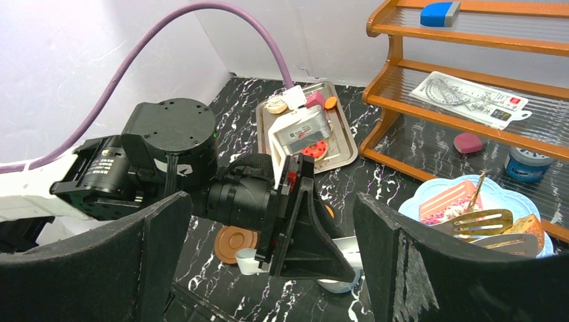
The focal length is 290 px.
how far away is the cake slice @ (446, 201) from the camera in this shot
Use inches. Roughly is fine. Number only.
14
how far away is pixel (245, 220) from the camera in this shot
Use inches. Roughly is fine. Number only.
11
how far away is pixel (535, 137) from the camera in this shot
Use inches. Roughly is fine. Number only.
18
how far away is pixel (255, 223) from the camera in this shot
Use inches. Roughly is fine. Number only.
11
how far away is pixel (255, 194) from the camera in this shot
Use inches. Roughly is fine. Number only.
10
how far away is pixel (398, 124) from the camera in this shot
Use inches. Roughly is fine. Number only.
29
